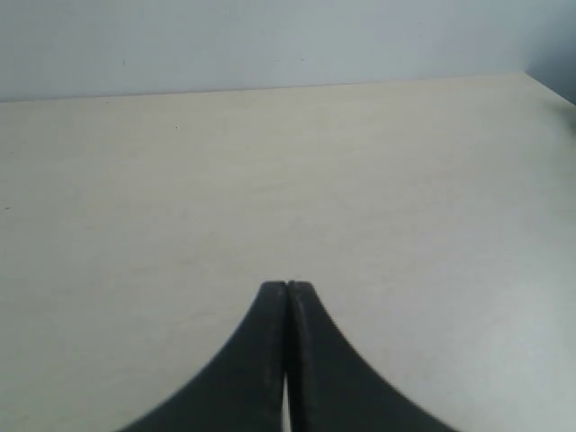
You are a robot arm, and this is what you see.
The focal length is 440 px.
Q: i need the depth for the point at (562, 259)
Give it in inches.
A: Looks like 19.5 inches.
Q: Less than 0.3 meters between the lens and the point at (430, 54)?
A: No.
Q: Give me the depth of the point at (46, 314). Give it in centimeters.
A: The point at (46, 314) sits about 33.1 centimeters away.
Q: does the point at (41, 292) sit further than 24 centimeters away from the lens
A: Yes.
